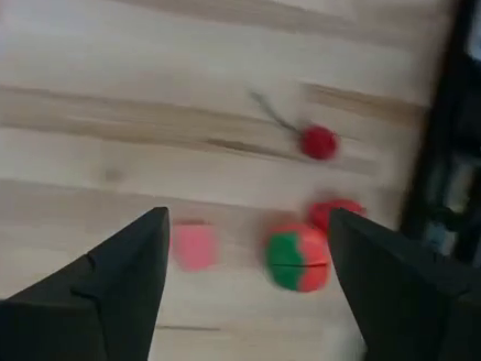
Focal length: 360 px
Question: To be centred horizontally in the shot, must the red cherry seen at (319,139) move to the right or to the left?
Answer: Left.

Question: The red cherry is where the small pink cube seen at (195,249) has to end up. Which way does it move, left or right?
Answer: Right.

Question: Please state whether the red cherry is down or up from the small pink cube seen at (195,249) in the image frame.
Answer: Up.

